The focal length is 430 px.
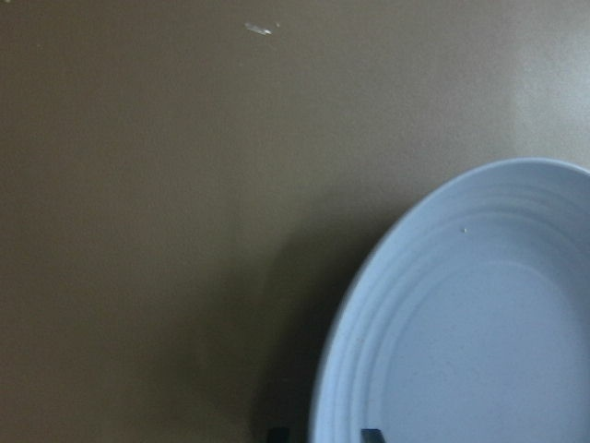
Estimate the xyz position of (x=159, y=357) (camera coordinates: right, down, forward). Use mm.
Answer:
(-49, 49, 156)

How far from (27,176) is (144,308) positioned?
6.0 centimetres

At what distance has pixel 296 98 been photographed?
182mm

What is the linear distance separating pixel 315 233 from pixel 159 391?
0.280 feet

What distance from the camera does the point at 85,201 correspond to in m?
0.151

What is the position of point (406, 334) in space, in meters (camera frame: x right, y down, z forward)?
(0.046, 0.046, 0.180)

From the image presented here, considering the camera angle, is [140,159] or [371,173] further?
[371,173]

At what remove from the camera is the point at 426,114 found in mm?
206

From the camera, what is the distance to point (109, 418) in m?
0.149

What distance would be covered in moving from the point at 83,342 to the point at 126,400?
25mm

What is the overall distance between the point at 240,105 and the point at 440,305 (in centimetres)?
12.1

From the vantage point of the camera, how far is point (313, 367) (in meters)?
0.178

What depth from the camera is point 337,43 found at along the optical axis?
0.191 metres

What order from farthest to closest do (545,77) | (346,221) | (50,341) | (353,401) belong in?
(545,77) → (346,221) → (353,401) → (50,341)

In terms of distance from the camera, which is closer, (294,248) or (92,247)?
(92,247)

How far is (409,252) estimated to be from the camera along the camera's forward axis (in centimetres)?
17.3

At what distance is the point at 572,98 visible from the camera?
24.3 cm

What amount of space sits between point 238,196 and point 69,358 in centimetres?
8.2

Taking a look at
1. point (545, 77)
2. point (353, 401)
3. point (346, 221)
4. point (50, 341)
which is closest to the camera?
point (50, 341)

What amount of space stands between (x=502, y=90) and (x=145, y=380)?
0.714 ft

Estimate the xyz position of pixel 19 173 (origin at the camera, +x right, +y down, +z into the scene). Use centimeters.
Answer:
(-9.3, -1.7, 14.4)

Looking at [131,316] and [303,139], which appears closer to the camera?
[131,316]

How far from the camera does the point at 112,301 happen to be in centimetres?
15.2
